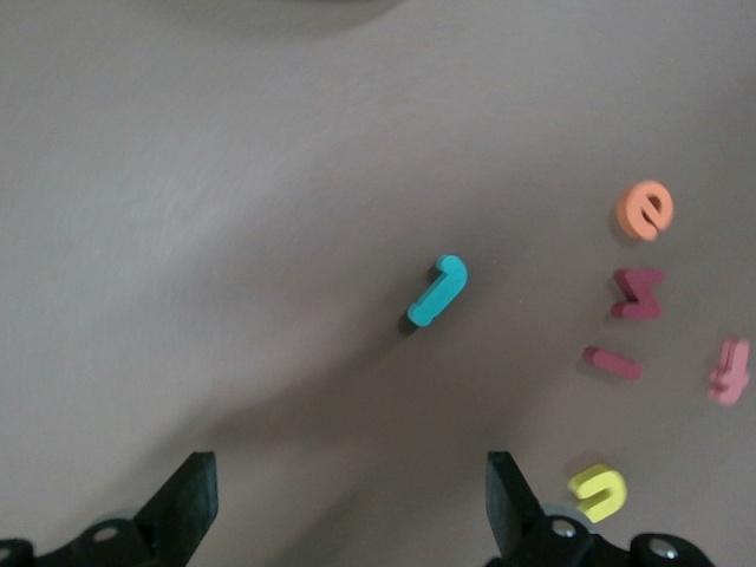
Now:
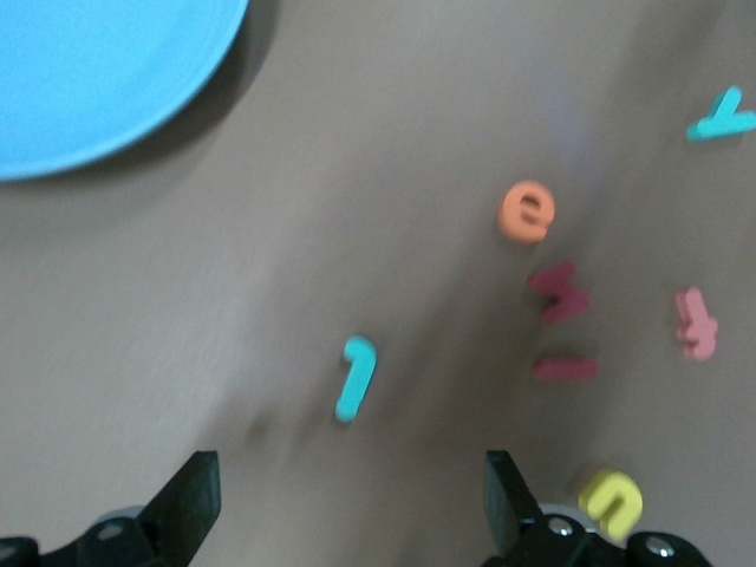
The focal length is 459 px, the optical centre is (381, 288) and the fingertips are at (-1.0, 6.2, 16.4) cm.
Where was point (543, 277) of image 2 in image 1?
[633, 274]
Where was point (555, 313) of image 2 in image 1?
[626, 312]
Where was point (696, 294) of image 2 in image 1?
[744, 347]
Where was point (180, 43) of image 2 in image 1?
out of view
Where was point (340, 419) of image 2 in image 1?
[413, 321]
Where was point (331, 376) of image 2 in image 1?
[411, 283]
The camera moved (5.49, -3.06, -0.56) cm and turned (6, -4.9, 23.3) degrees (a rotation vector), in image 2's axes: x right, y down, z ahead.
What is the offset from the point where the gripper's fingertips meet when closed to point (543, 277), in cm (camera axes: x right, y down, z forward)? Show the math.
In image 1: (633, 274)
Lens distortion: small
Corrected for the turn = (633, 274) rotated by (-6, 4.9, -23.3) degrees = (665, 210)
Parallax in x = 665 - 543 = 122 px
Pixels from centre = 665 - 381 = 284 px
Depth = (focal length · move right - pixels from centre · move ahead) / parallax = (459 · 5.49 - 284 · (-0.56)) / 122 = (2519.91 - (-159.04)) / 122 = 2678.95 / 122 = 22.0 cm
Right of the camera = (x - centre x) · depth / focal length = (543 - 381) · 22.0 / 459 = 7.8 cm
Down from the camera = (y - centre y) · depth / focal length = (277 - 288) · 22.0 / 459 = -0.5 cm
Offset = (right, down, depth) - fingertips = (7.8, -0.5, 22.0) - (-1.0, 6.2, 16.4) = (8.8, -6.7, 5.6) cm
Would the fingertips close on that exact spot? no
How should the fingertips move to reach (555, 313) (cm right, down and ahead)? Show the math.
In image 1: (626, 312)
Lens distortion: small
Corrected for the turn = (626, 312) rotated by (-6, 4.9, -23.3) degrees = (676, 249)
Parallax in x = 676 - 555 = 121 px
Pixels from centre = 676 - 381 = 295 px
Depth = (focal length · move right - pixels from centre · move ahead) / parallax = (459 · 5.49 - 295 · (-0.56)) / 121 = (2519.91 - (-165.2)) / 121 = 2685.11 / 121 = 22.2 cm
Right of the camera = (x - centre x) · depth / focal length = (555 - 381) · 22.2 / 459 = 8.4 cm
Down from the camera = (y - centre y) · depth / focal length = (313 - 288) · 22.2 / 459 = 1.2 cm
Offset = (right, down, depth) - fingertips = (8.4, 1.2, 22.2) - (-1.0, 6.2, 16.4) = (9.4, -5.0, 5.8) cm
Would the fingertips close on that exact spot? no
